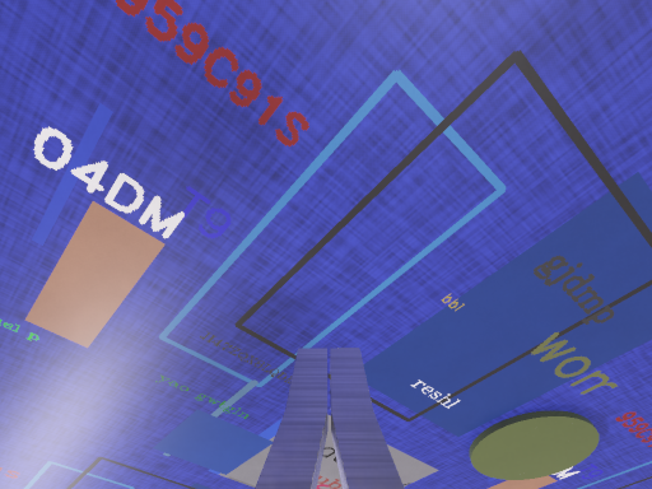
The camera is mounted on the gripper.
fingers to the coaster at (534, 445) forward along the approach axis: 54 mm
finger alignment to the coaster: right by 143 mm, down by 146 mm
fingertip aim correction toward the spot at (224, 466): left by 77 mm, down by 181 mm
